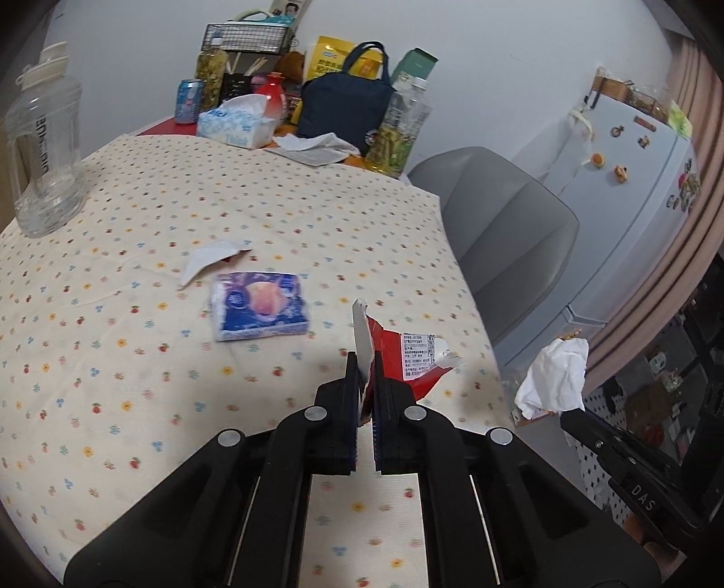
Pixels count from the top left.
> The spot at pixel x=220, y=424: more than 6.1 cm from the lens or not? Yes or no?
Yes
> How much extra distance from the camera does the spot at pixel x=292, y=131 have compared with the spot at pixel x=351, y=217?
21.6 cm
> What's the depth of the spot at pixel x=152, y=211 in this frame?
24.5 cm
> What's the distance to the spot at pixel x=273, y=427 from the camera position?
15.5 cm
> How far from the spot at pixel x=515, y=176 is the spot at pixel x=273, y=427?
74.6 cm
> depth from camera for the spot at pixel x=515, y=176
60.3 cm
